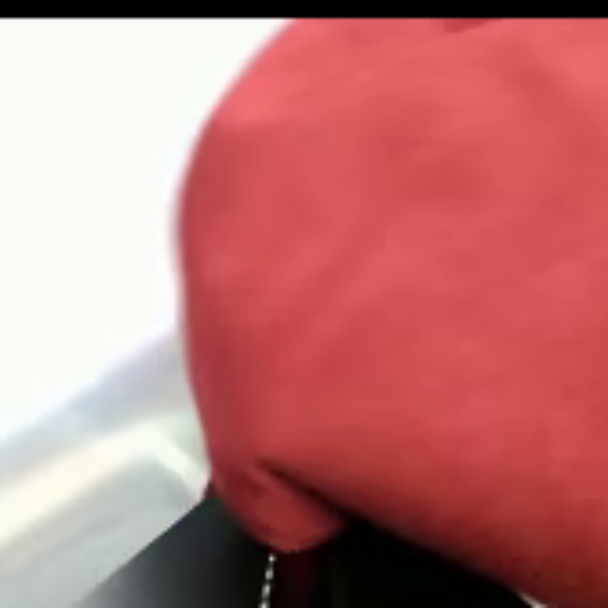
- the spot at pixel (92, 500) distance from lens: 6 inches
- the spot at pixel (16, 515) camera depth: 6 inches
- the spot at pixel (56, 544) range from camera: 6 inches
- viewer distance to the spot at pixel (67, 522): 6 inches
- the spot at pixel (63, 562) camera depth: 6 inches
